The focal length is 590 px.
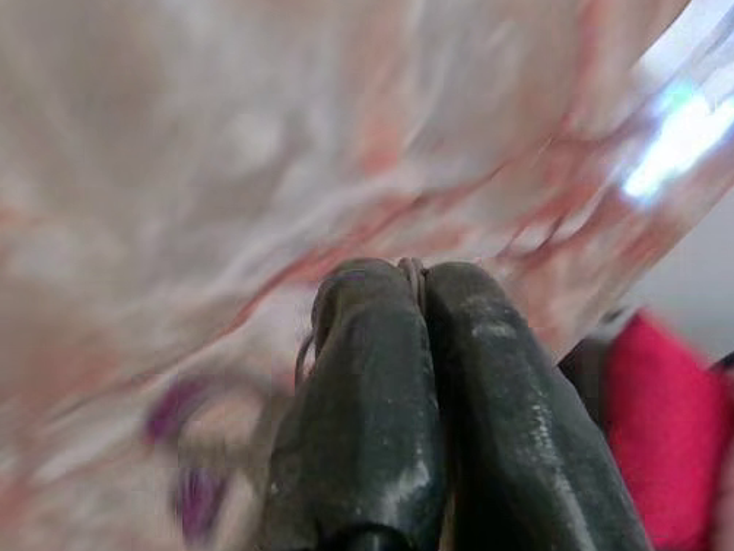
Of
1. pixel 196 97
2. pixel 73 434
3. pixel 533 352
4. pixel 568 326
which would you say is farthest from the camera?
pixel 568 326

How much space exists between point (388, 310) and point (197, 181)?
0.574ft

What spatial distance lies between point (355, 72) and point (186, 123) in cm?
6.7

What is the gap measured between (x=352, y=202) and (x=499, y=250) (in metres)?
0.125

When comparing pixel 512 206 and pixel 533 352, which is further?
pixel 512 206

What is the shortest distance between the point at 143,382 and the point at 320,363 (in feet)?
0.837

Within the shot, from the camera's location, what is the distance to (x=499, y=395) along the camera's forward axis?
0.203 ft

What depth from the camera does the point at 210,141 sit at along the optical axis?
21.9 centimetres

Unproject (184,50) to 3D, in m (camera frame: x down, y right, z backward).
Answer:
(-0.074, -0.060, -0.192)

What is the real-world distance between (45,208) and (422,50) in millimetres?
153

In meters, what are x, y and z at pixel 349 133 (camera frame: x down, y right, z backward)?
(-0.059, -0.008, -0.246)

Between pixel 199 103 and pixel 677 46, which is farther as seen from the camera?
pixel 677 46

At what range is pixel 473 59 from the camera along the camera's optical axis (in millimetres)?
247

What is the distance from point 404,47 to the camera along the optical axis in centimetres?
22.8

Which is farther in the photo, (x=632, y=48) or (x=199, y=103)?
(x=632, y=48)

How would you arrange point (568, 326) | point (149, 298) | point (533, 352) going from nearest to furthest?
1. point (533, 352)
2. point (149, 298)
3. point (568, 326)

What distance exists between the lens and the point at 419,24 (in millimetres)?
224

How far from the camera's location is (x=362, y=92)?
234 mm

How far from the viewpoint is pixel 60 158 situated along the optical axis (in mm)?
197

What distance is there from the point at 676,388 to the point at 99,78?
899 millimetres

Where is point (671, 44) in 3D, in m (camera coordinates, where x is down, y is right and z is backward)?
(-0.118, 0.156, -0.298)

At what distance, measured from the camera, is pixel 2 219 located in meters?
0.203

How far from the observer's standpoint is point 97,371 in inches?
10.94
